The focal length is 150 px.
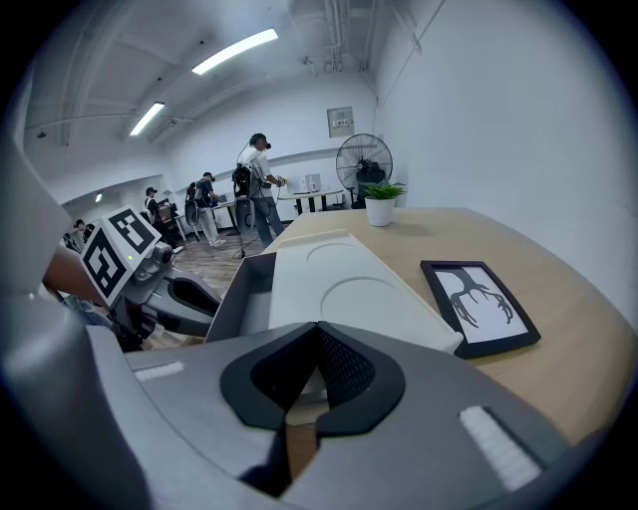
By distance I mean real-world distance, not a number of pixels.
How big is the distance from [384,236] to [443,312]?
11.88 inches

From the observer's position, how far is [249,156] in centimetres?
143.6

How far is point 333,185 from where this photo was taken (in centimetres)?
277.4

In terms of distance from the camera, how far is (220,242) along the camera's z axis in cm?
284.0

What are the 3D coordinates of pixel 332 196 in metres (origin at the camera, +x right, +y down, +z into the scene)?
(0.244, -1.029, 2.797)

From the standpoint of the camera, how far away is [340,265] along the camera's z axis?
19.5cm

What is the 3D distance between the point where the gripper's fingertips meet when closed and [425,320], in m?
0.09

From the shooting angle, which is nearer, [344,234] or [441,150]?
[344,234]

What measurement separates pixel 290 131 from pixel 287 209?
5.143 feet

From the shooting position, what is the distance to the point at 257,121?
2.33 meters

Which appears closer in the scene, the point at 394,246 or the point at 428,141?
the point at 394,246

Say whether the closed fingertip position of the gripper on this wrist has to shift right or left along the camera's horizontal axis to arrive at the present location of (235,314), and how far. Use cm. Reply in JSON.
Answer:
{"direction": "left", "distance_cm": 11.2}

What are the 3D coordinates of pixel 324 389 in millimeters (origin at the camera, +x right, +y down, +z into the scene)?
(3, 101, 85)

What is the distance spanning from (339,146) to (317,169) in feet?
1.94

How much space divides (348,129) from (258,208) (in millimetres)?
2153

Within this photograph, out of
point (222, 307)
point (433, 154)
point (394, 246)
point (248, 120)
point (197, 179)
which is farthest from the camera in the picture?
point (197, 179)

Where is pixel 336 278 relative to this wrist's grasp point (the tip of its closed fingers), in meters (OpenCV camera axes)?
(0.026, -0.020, 0.066)

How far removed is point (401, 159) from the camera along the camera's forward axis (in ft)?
5.20

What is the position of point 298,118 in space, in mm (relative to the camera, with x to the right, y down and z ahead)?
(-396, -2465, 2256)

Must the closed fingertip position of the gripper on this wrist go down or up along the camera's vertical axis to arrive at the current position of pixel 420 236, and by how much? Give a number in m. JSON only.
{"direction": "up", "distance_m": 0.094}

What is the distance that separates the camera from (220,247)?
269.5 cm

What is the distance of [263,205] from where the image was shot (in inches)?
67.55

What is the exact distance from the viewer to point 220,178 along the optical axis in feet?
9.67

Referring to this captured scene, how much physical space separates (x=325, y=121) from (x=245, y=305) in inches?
124.73

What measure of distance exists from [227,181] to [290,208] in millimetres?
1637

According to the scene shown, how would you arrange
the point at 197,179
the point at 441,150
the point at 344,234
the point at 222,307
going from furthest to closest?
the point at 197,179 → the point at 441,150 → the point at 344,234 → the point at 222,307
